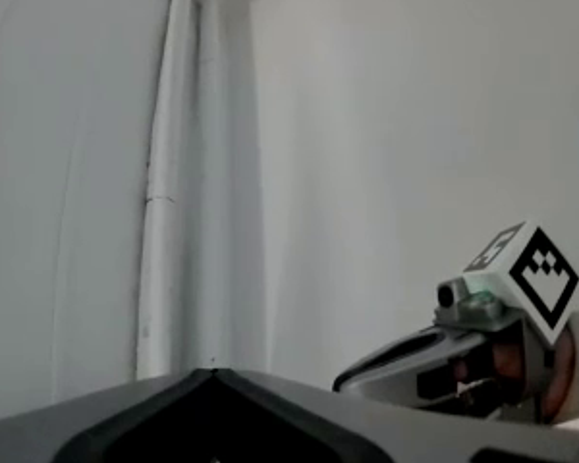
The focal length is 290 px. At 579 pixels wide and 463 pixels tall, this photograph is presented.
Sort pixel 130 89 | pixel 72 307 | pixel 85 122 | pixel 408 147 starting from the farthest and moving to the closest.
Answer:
1. pixel 408 147
2. pixel 130 89
3. pixel 85 122
4. pixel 72 307

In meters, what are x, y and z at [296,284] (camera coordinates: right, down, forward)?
(0.028, 0.196, 1.082)

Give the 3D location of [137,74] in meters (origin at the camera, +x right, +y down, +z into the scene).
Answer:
(-0.481, -0.541, 0.817)

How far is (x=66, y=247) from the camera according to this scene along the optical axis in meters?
0.542

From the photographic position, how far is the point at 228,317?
38.32 inches

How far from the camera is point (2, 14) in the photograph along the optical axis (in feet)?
1.270

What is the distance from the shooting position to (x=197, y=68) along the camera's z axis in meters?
1.105

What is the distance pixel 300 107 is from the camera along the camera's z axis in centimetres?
122.8

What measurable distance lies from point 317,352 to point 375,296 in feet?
0.910

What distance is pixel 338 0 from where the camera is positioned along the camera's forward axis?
128.5 centimetres

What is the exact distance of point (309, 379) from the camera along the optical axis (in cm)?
98.9

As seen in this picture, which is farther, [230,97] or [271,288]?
[230,97]

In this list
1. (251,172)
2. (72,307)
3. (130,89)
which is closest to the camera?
(72,307)

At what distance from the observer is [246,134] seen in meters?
1.254

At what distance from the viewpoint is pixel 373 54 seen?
1.166 meters

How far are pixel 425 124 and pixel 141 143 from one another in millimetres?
996

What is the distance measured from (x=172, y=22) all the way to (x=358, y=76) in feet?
2.577

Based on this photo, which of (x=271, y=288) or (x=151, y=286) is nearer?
(x=151, y=286)

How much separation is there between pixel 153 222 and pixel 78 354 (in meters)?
0.391

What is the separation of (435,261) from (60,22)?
134.7 centimetres

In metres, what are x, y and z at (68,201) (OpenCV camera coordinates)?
(-0.516, -0.076, 0.558)

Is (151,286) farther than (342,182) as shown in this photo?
No

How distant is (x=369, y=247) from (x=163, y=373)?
762 millimetres
